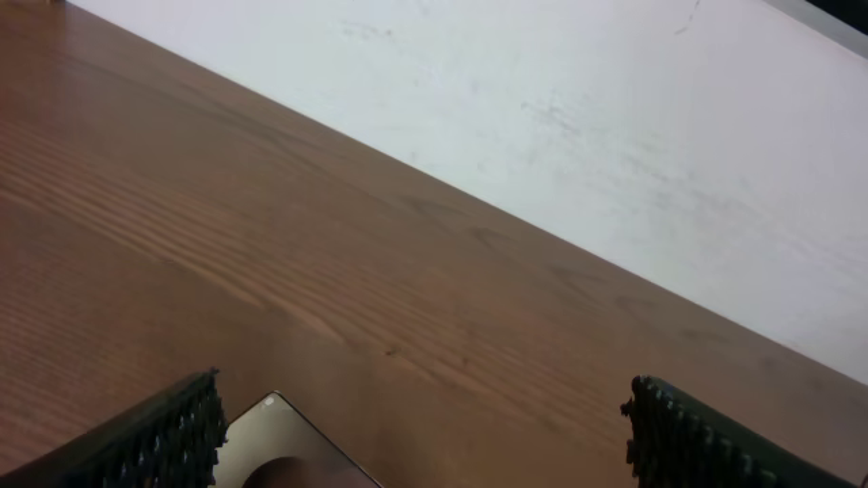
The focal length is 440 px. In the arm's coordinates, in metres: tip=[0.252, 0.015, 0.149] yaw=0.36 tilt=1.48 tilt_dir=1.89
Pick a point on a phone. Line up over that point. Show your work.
Phone: pixel (275, 454)
Going straight down, the gripper lands: below the picture
Offset right in the picture ≈ -0.020 m
Offset up in the picture ≈ 0.071 m
Picture right, in the arm's axes = (cos(yaw), sin(yaw)) = (cos(0.36), sin(0.36)) = (0.936, 0.352)
Picture up, in the arm's axes = (-sin(yaw), cos(yaw)) = (-0.352, 0.936)
Move = offset right × picture right + offset up × picture up = -0.020 × (0.936, 0.352) + 0.071 × (-0.352, 0.936) = (-0.044, 0.059) m
Target = tip + move = (0.252, 0.015) + (-0.044, 0.059) = (0.208, 0.074) m
Length of the move = √((-0.044)² + 0.059²) = 0.074 m
Lined up before moving (within 0.02 m)? 0.074 ≥ 0.02, so no
